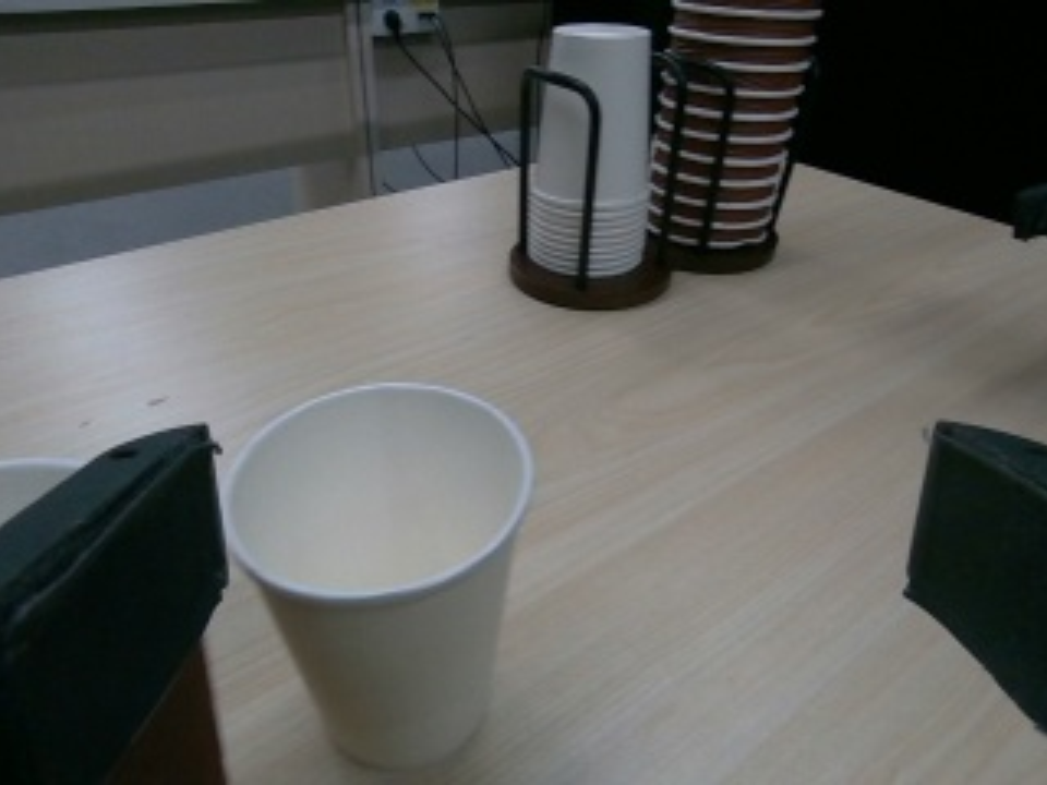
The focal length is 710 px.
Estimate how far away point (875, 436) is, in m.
0.333
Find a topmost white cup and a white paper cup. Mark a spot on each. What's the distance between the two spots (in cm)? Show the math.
Topmost white cup: pixel (600, 53), depth ≈ 37.6 cm
White paper cup: pixel (377, 482), depth ≈ 20.8 cm
Difference in the image plane ≈ 22.4 cm
Depth difference = 37.6 - 20.8 = 16.8 cm
Distance = √(difference in the image plane² + depth difference²) = √(22.4² + 16.8²) = 28.0 cm
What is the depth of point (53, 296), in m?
0.437
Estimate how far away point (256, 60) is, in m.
1.509
